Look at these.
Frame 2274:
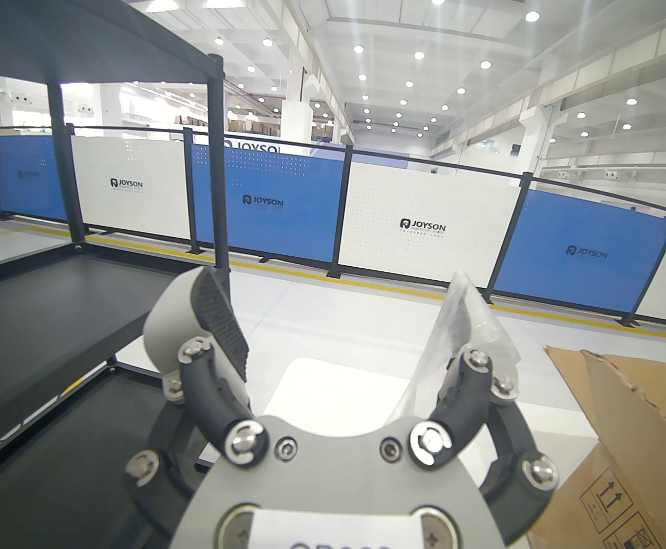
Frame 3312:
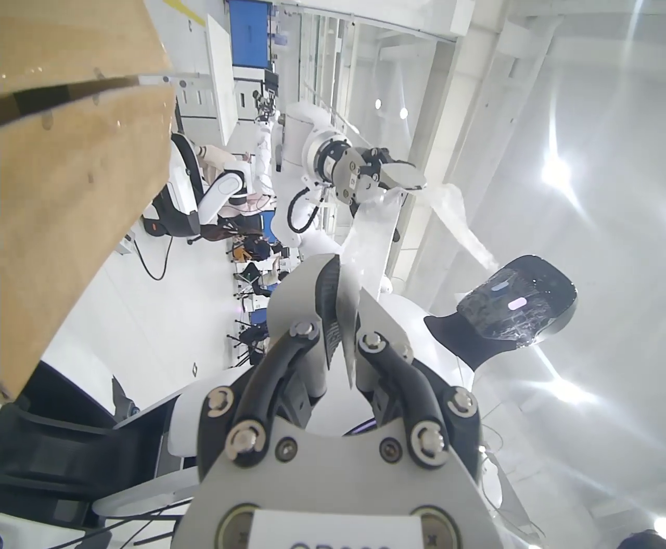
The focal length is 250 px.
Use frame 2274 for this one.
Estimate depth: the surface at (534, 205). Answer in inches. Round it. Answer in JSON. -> {"result_in": 79}
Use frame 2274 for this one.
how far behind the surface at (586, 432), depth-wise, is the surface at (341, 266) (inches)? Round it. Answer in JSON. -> {"result_in": 81}
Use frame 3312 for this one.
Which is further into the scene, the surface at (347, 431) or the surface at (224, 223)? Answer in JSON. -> {"result": "surface at (224, 223)"}
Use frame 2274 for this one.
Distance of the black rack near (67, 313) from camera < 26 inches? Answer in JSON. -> {"result": true}
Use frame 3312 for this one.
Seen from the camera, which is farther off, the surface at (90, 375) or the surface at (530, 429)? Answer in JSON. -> {"result": "surface at (530, 429)"}
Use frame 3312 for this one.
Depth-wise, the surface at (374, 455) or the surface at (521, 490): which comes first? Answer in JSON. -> {"result": "surface at (374, 455)"}
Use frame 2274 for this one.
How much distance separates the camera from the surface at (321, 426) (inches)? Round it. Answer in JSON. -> {"result_in": 14}
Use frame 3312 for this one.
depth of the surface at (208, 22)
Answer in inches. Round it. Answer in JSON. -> {"result_in": 40}
